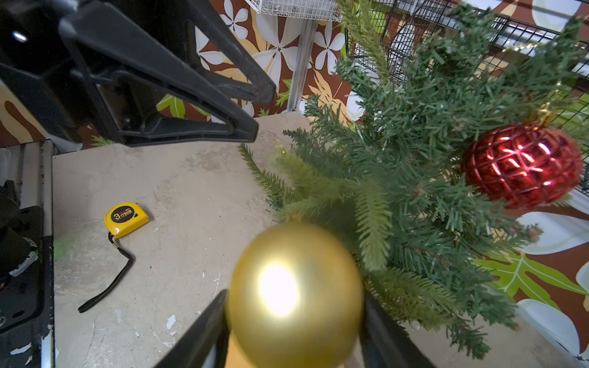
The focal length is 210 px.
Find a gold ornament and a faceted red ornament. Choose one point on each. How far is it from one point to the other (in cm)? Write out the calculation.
Gold ornament: pixel (295, 302), depth ≈ 7.4 cm
Faceted red ornament: pixel (522, 162), depth ≈ 12.2 cm
Offset in the image plane ≈ 14.4 cm
Depth offset = 12.2 − 7.4 = 4.8 cm
Straight-line distance = √(offset in the image plane² + depth offset²) = √(14.4² + 4.8²) = 15.2 cm
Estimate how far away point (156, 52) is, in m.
0.09
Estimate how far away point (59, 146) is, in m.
0.51
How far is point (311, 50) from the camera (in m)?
0.74
